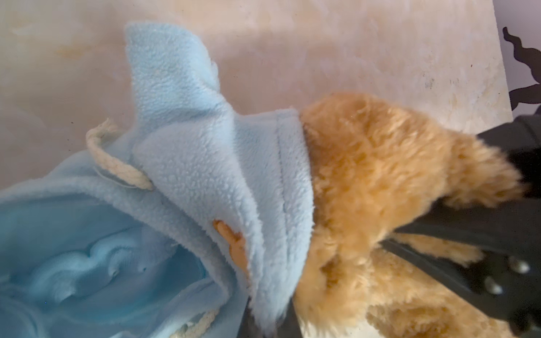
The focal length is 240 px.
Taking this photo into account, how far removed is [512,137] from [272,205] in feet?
0.373

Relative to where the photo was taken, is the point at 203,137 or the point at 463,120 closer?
the point at 203,137

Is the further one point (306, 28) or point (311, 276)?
point (306, 28)

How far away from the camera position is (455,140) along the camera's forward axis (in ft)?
0.335

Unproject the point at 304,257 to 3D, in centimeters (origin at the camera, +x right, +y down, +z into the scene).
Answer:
(1.1, 2.7, 8.3)

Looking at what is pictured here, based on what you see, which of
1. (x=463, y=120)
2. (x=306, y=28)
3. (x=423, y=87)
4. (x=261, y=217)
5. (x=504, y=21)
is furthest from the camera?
(x=504, y=21)

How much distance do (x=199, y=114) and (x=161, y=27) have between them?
0.126 feet

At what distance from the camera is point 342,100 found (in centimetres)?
10.8

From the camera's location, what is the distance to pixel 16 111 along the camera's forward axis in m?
0.128

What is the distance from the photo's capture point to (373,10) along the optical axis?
0.907ft

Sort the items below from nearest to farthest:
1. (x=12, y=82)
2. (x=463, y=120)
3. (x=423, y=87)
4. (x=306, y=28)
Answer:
(x=12, y=82)
(x=306, y=28)
(x=423, y=87)
(x=463, y=120)

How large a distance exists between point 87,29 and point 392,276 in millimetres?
222

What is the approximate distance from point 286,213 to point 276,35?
0.578ft

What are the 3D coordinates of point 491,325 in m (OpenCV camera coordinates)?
(0.118, 0.078, 0.135)

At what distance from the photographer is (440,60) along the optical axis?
0.345 m

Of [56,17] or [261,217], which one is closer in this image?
[261,217]

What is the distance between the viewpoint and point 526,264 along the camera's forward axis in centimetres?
9.6

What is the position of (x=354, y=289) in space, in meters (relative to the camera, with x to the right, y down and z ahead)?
(0.032, 0.043, 0.095)

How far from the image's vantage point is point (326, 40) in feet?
0.785

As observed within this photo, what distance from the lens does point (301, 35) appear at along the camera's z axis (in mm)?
225

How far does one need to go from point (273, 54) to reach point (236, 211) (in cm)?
16.5

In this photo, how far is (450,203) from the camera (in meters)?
0.103

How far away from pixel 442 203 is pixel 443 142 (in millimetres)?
25
